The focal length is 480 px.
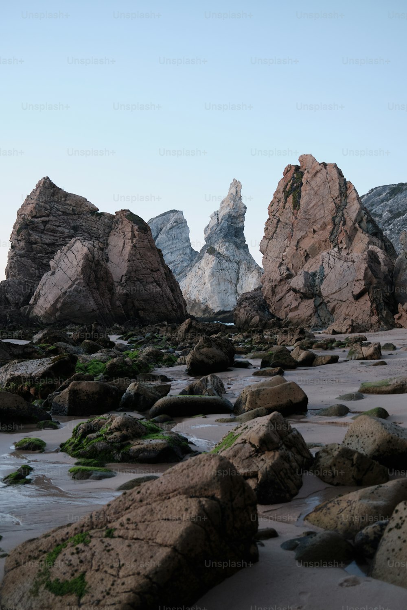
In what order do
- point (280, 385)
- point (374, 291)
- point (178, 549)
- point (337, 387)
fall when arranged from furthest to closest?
point (374, 291), point (337, 387), point (280, 385), point (178, 549)

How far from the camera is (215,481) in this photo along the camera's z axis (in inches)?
102

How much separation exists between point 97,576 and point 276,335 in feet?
77.5

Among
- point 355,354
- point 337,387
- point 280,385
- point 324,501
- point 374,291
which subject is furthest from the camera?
point 374,291

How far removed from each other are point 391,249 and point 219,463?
4063 cm

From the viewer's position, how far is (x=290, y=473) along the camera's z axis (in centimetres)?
382

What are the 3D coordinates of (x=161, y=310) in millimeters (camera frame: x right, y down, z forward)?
(-3801, 533, 43000)

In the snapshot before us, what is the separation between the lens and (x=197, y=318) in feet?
260

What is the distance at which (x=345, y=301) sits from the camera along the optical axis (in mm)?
32969

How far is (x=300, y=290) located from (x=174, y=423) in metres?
32.7

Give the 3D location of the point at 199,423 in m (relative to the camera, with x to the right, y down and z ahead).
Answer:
(-0.06, 1.60, 6.41)

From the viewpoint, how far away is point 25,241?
4469cm

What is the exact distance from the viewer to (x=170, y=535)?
7.73ft

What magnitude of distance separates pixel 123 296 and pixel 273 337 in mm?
21534

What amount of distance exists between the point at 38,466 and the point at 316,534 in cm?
312

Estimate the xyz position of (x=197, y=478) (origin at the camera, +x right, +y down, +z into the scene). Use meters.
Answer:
(-0.04, 0.96, 2.65)

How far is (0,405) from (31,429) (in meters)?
0.57

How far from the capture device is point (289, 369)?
38.3ft

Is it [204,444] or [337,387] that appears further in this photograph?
[337,387]

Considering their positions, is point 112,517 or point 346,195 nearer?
point 112,517

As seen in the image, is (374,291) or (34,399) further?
(374,291)

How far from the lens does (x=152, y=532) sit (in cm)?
243

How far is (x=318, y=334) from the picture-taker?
2667cm
